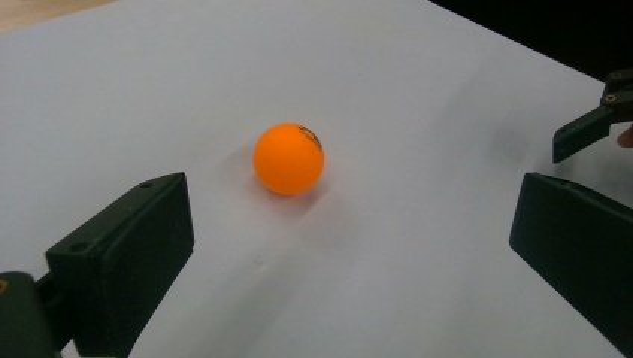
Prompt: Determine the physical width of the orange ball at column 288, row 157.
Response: I'd say 3.8 cm.

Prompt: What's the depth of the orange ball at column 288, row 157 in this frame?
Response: Estimated at 17.0 cm.

